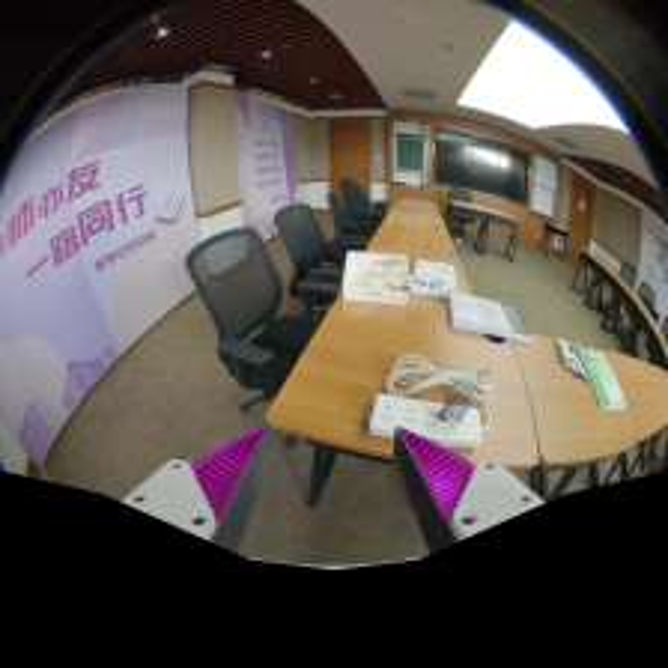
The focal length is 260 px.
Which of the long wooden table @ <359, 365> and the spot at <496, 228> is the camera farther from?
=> the spot at <496, 228>
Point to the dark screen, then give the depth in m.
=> <478, 165>, 4.0 metres
